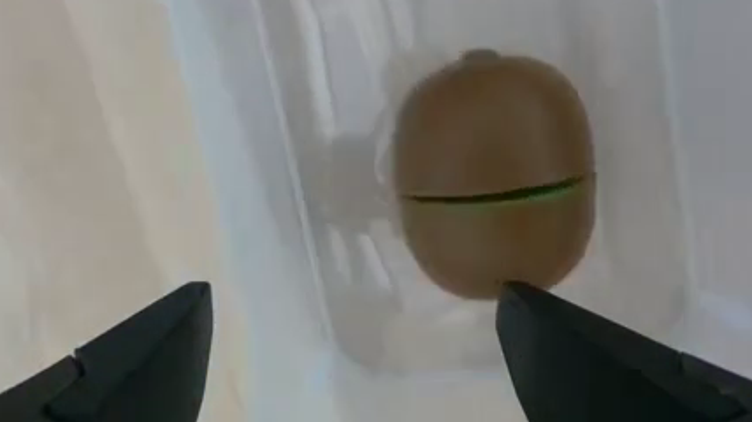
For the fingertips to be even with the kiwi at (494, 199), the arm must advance 3.6 cm.
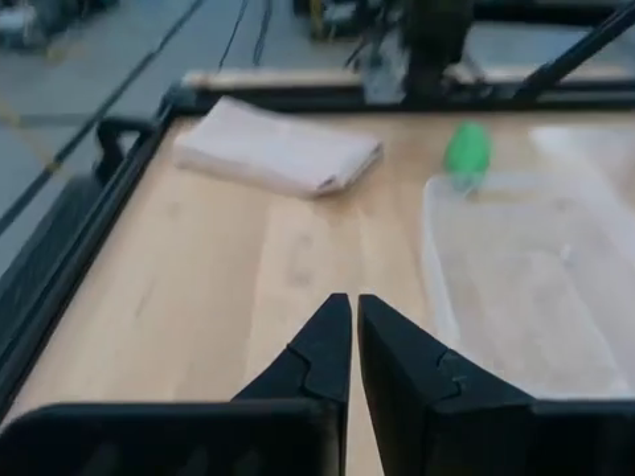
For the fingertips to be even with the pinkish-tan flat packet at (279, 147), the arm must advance 43.7 cm.
